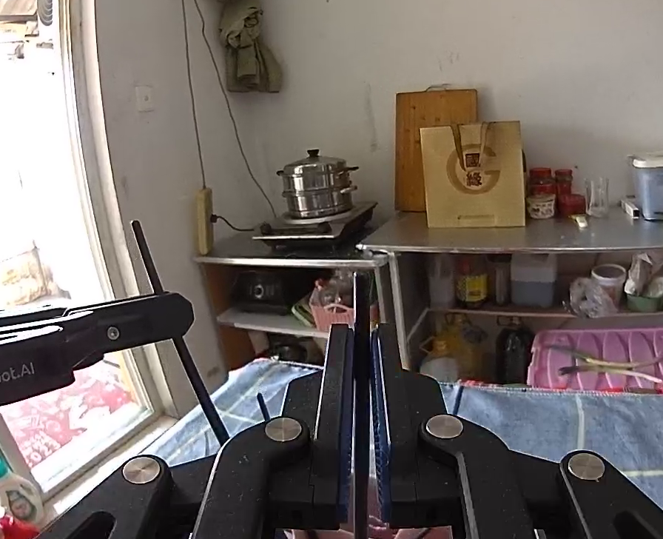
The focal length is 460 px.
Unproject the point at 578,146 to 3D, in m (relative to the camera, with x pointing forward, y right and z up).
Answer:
(1.345, 0.838, 0.402)

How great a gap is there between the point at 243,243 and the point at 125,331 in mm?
1505

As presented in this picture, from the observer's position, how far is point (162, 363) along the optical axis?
1519mm

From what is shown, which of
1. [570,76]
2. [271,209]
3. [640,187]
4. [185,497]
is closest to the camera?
[185,497]

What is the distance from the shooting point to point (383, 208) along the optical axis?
5.675 feet

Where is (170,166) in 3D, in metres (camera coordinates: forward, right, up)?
(1.481, -0.561, 0.346)

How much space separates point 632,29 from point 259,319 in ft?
5.50

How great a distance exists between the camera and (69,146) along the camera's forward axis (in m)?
1.30

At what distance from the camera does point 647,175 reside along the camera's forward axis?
1100mm

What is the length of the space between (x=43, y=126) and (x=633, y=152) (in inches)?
146.14

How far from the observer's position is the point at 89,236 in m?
1.38

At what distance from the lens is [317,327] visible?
151.4cm

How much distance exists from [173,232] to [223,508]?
156.5cm

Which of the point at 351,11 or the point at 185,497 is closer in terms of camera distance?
the point at 185,497

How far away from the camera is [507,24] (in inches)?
51.87

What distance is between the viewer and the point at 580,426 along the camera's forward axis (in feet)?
1.59

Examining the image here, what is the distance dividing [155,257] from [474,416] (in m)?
1.22

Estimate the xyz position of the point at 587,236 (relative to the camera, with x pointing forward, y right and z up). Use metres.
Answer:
(1.110, 0.700, 0.078)

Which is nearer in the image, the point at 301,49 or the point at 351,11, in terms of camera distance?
the point at 351,11

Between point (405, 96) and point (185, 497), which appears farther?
point (405, 96)

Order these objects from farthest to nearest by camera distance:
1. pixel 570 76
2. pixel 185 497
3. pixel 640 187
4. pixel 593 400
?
pixel 570 76
pixel 640 187
pixel 593 400
pixel 185 497

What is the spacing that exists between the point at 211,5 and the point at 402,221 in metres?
1.13

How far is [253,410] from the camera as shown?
65.6 centimetres
